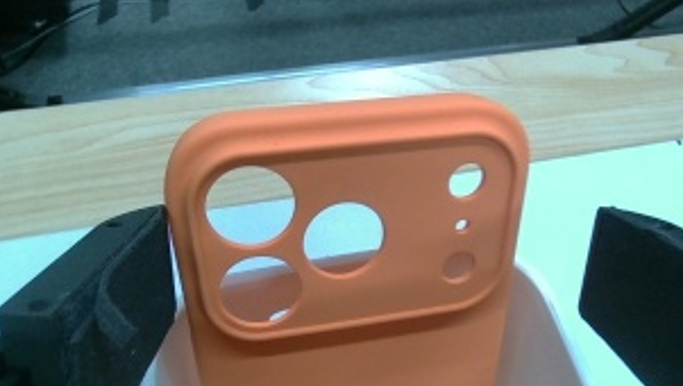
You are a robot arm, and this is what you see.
measured depth of point x=586, y=187 - 0.259m
camera depth of point x=76, y=96 - 1.202m
distance camera to point x=452, y=21 - 1.430m
point x=62, y=350 observed depth - 0.060m
